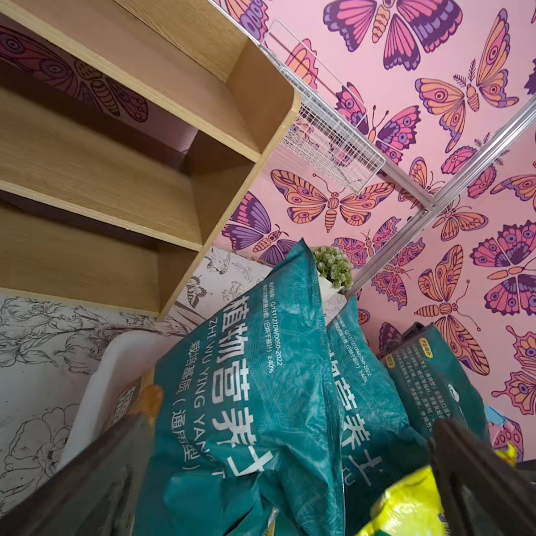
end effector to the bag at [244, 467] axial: 2.7 in.
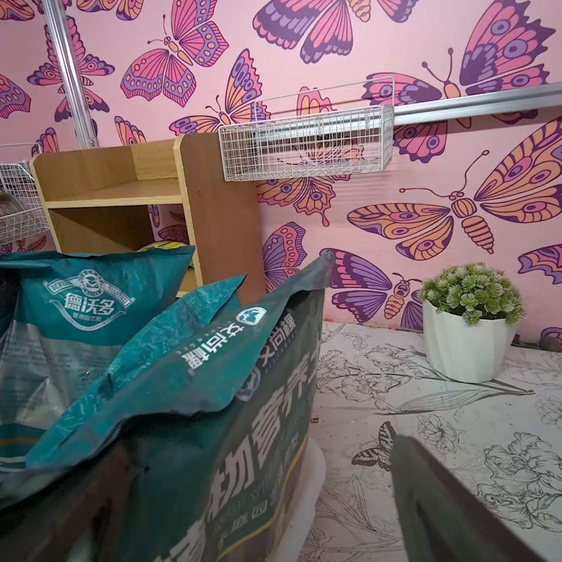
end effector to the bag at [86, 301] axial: 6.6 in.
